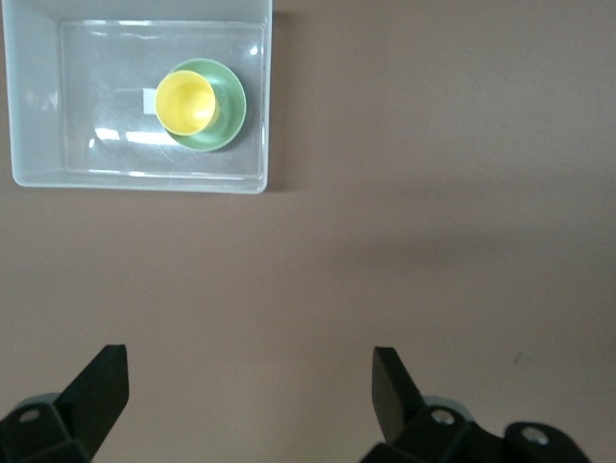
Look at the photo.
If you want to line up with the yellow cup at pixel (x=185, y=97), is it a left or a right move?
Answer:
Left.
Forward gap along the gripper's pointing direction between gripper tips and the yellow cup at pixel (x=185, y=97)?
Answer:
About 14.6 inches.
